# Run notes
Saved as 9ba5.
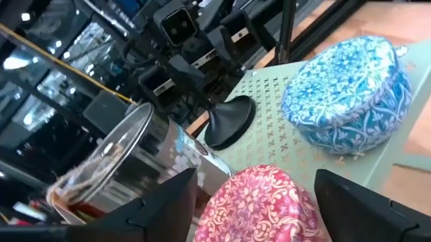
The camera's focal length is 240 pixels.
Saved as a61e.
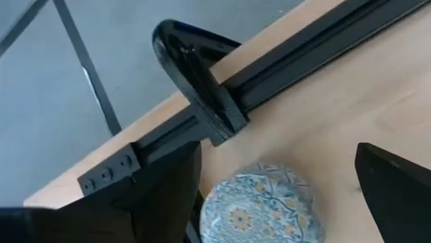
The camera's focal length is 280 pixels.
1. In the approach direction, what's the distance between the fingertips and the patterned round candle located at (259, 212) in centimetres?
1.6 centimeters.
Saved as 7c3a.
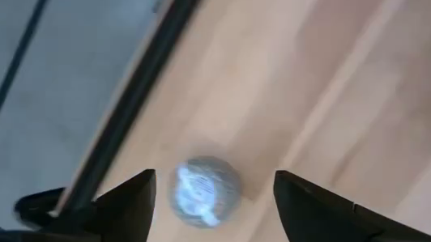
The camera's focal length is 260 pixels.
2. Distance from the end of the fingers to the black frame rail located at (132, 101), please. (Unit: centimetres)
17.5 centimeters.
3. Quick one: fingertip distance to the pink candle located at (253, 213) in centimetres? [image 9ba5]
1.5 centimeters.
